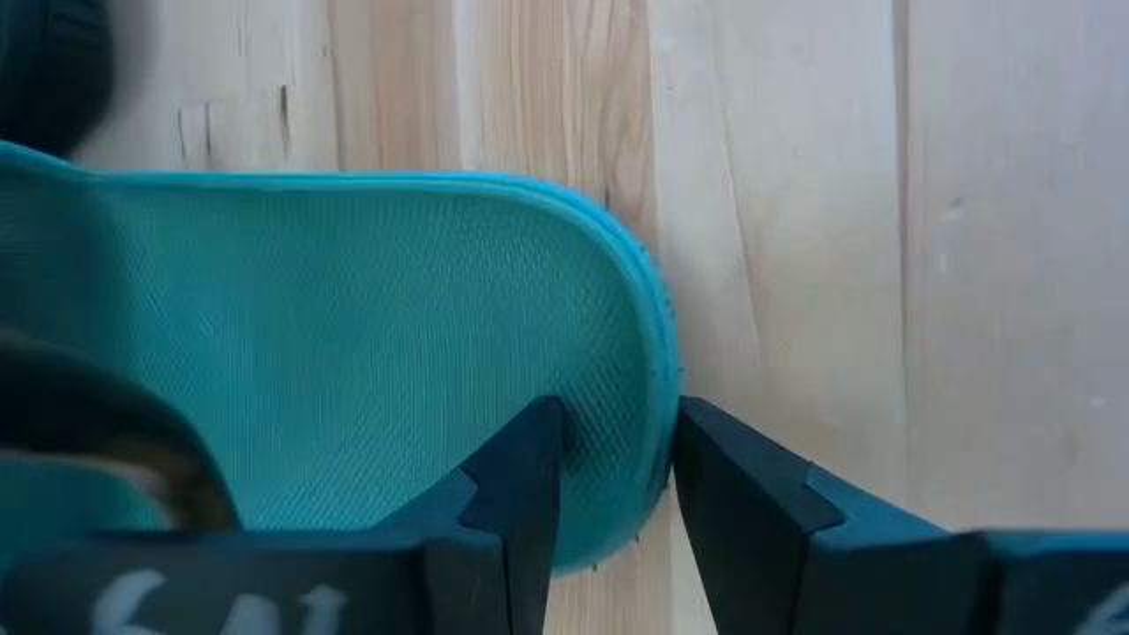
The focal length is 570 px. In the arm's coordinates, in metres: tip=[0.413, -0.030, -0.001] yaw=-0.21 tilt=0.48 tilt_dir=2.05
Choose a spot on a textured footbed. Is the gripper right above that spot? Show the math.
Textured footbed: at (346, 311)
Going straight down, the gripper lands at: (621, 422)
Gap right in the image ≈ -0.064 m
Gap up in the image ≈ 0.022 m
Image right, in the arm's axes = (cos(yaw), sin(yaw)) = (cos(-0.21), sin(-0.21)) = (0.978, -0.208)
Image up, in the arm's axes = (-sin(yaw), cos(yaw)) = (0.208, 0.978)
Move = gap right × image right + gap up × image up = -0.064 × (0.978, -0.208) + 0.022 × (0.208, 0.978) = (-0.058, 0.035) m
Goal = tip + move = (0.413, -0.030) + (-0.058, 0.035) = (0.355, 0.005) m
Distance to move = √((-0.058)² + 0.035²) = 0.068 m
Lined up (within 0.02 m)? 0.068 ≥ 0.02, so no
